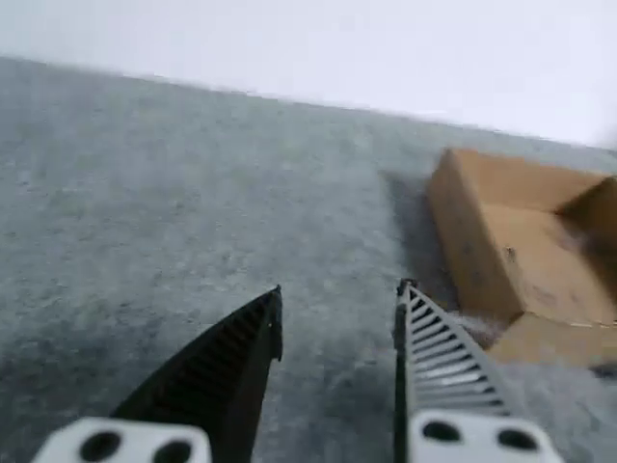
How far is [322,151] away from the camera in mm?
399

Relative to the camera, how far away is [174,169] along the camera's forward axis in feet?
1.104

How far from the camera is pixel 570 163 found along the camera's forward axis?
49.8 centimetres

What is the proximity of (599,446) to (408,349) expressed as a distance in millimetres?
206

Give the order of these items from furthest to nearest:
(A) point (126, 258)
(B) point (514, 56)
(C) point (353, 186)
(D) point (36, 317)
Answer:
1. (B) point (514, 56)
2. (C) point (353, 186)
3. (A) point (126, 258)
4. (D) point (36, 317)

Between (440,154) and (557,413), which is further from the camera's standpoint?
(440,154)

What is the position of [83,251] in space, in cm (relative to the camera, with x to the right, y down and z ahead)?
(-13.3, 1.1, 25.7)

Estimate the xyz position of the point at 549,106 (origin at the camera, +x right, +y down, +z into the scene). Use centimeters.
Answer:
(28.0, -14.6, 50.7)

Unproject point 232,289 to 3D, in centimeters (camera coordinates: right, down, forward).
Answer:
(-4.5, 3.4, 25.6)

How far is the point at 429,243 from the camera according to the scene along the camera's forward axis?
1.083 ft

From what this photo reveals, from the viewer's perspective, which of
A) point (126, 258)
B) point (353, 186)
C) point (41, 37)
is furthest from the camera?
point (41, 37)

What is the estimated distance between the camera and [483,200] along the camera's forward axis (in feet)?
1.250

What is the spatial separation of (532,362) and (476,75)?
0.327 meters

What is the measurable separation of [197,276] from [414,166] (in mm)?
243

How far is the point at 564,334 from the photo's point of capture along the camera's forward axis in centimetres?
23.8

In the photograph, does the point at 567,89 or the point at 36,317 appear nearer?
the point at 36,317

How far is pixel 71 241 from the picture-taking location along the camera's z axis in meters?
0.261

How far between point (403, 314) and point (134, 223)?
219 mm

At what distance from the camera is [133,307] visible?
233 mm

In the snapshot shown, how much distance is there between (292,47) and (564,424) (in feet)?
1.247

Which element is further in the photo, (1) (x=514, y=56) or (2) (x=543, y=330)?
(1) (x=514, y=56)

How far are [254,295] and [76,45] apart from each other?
32.7 centimetres

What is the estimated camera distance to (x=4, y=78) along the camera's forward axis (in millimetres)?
387
